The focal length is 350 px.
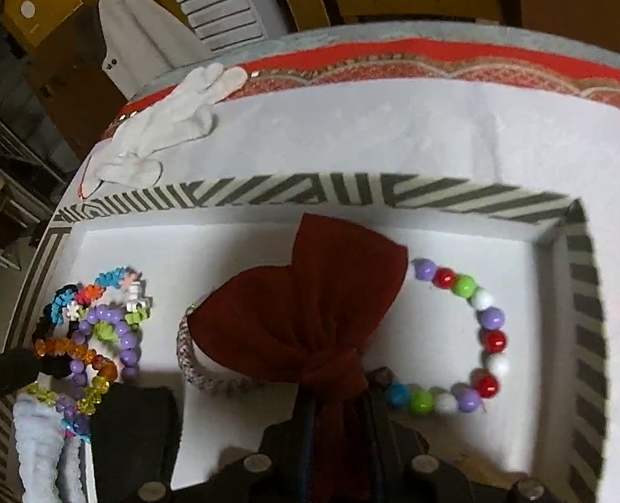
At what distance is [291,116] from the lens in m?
0.235

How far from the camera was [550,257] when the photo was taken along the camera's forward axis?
12.2 cm

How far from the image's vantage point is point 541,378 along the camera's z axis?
105 millimetres

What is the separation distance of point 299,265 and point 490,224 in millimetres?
83

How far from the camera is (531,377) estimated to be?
0.107 meters

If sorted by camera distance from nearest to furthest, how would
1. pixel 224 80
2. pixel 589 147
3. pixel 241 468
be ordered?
pixel 241 468
pixel 589 147
pixel 224 80

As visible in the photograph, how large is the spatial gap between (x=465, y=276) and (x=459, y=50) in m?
0.221

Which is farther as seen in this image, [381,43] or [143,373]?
[381,43]

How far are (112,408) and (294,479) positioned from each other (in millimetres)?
107

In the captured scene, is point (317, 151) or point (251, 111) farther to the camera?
point (251, 111)

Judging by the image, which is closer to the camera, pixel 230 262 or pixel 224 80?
pixel 230 262

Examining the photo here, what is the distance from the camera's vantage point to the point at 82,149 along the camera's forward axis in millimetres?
835

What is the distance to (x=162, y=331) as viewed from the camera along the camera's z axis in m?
0.171

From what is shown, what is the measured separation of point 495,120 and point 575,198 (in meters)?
0.104

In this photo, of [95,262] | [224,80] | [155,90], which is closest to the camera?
[95,262]

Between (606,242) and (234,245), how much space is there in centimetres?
19.7

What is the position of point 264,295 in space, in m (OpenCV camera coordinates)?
(-0.016, 0.016, 0.123)

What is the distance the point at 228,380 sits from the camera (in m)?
0.144

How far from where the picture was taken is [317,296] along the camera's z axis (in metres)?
0.120

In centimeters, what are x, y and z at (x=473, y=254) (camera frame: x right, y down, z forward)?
(7.2, -0.1, 14.0)

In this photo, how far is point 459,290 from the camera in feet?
0.426

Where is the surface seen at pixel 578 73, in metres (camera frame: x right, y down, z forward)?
(0.216, -0.165, 0.194)

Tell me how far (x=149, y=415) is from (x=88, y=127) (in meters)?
0.977
